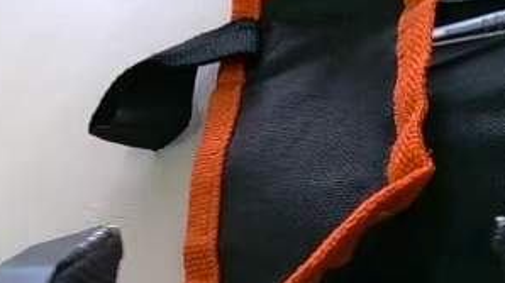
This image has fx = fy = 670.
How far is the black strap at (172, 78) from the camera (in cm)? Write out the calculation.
Real size ≈ 4.5 cm
Opposite edges: (115, 143), (219, 27)
Size in the image = √((219 - 115)² + (143 - 27)²) = 156 px
Distance from the camera = focal length · real size / size in the image = 670 · 4.5 / 156 = 19.3 cm
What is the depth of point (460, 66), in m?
0.154
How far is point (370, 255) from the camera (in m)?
0.136
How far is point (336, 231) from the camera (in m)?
0.132
